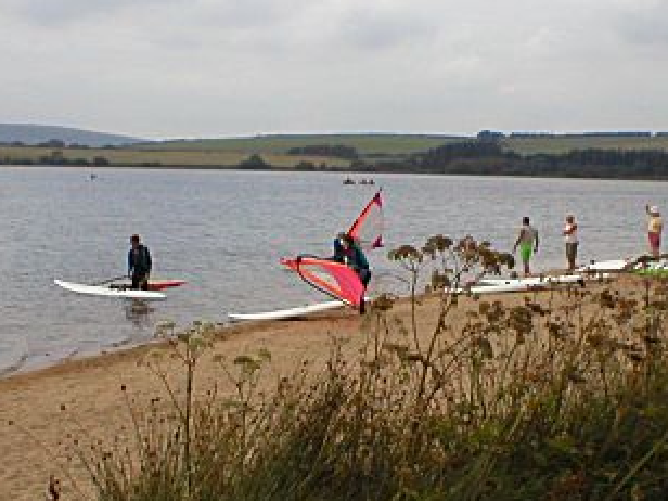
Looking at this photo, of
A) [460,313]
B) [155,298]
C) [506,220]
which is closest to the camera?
[460,313]

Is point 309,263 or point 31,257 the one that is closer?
point 309,263

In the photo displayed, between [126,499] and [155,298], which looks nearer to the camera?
[126,499]

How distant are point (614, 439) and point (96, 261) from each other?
3735 cm

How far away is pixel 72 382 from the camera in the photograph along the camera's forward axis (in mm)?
16717

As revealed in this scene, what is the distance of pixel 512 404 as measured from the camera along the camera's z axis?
5846 millimetres

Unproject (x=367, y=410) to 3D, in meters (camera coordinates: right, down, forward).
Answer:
(0.17, 0.79, 5.64)

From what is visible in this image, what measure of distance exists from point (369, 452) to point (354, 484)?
209 mm

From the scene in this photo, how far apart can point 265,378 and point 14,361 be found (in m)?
7.32

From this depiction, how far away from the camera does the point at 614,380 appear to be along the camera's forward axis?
6269 mm

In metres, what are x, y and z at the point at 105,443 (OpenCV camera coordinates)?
(-2.26, 1.91, 11.46)

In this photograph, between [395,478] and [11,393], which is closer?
[395,478]

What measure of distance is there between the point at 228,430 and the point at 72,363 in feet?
48.3

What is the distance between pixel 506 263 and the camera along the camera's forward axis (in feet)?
18.7

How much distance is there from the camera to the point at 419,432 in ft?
18.3

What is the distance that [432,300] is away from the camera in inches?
1015

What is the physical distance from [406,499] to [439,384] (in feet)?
2.19

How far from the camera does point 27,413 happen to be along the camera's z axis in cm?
1441

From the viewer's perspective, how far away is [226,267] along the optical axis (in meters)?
38.8

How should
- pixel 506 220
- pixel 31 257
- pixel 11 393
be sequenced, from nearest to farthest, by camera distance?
pixel 11 393
pixel 31 257
pixel 506 220

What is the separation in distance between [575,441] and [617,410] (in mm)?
349

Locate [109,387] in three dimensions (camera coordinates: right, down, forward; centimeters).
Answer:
(-308, 188, 1586)

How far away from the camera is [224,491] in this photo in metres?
4.92
